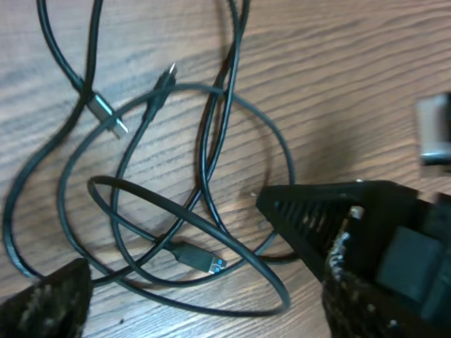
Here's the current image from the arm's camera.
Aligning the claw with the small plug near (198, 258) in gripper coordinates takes 0.8 cm left and 7.7 cm down.
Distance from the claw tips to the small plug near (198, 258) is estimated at 12.1 cm.
